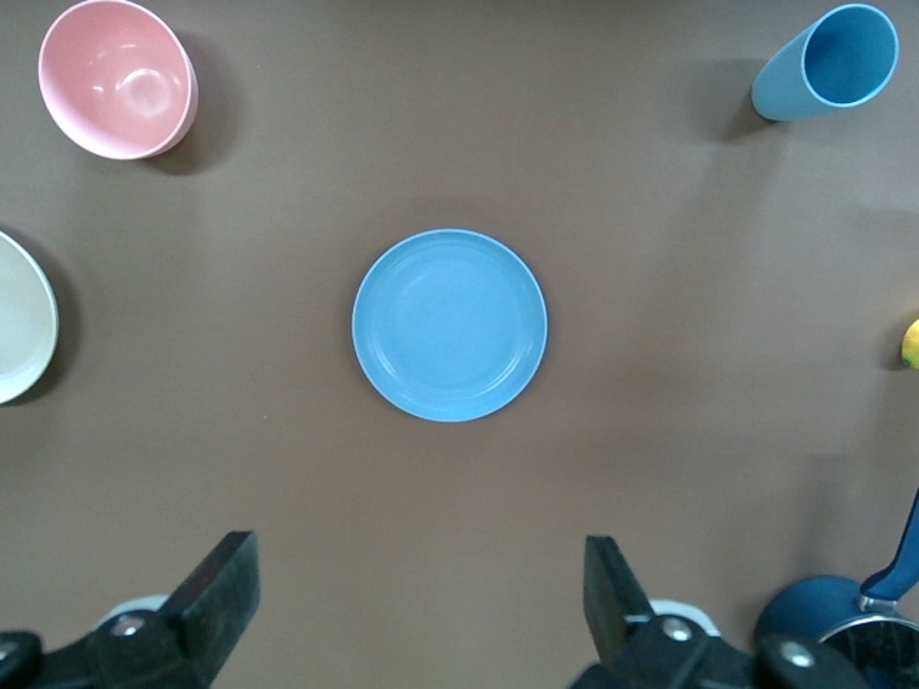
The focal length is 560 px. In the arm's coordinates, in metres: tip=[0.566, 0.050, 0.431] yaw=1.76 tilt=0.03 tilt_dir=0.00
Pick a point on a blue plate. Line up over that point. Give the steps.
Blue plate: pixel (450, 326)
Spot straight below the gripper: (451, 343)
Offset right in the picture: about -0.002 m
Offset up in the picture: about 0.018 m
Picture right, in the arm's axes = (cos(yaw), sin(yaw)) = (cos(1.76), sin(1.76)) = (-0.188, 0.982)
Picture up, in the arm's axes = (-sin(yaw), cos(yaw)) = (-0.982, -0.188)
Move = offset right * picture right + offset up * picture up = -0.002 * (-0.188, 0.982) + 0.018 * (-0.982, -0.188) = (-0.017, -0.005) m
Target = tip + move = (0.566, 0.050) + (-0.017, -0.005) = (0.549, 0.045) m
Length of the move = sqrt((-0.017)^2 + (-0.005)^2) = 0.018 m
Already lined up (within 0.02 m)? 0.018 < 0.02, so yes
